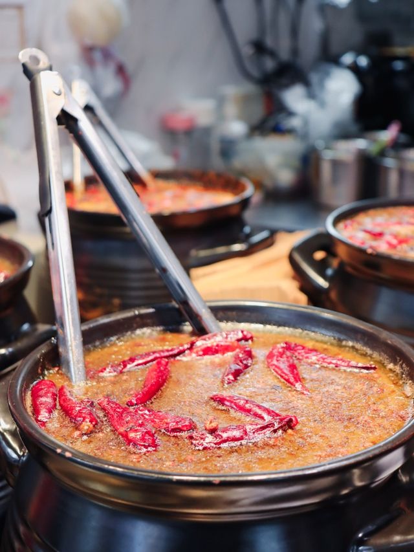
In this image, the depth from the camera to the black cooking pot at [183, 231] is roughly 1.22 m.
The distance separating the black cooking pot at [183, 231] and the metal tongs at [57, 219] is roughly 0.39 m.
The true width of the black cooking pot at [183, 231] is 0.22 m.
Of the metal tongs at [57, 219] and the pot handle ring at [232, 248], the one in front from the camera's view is the metal tongs.
